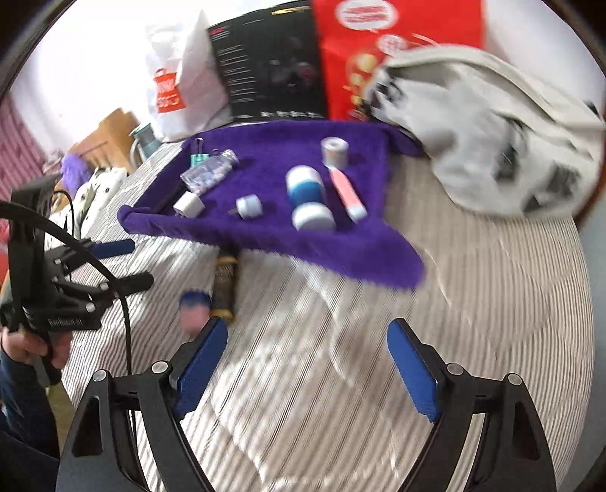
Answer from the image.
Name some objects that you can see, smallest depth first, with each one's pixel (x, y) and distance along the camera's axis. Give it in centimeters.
1. purple towel: [370, 249], 17.6 cm
2. black cylindrical tube: [222, 306], 19.5 cm
3. pink plastic tool: [356, 210], 22.2 cm
4. white tape roll: [250, 206], 23.8 cm
5. white tape roll: [335, 150], 25.6 cm
6. white tape roll: [189, 205], 25.6 cm
7. clear plastic bottle: [199, 179], 27.9 cm

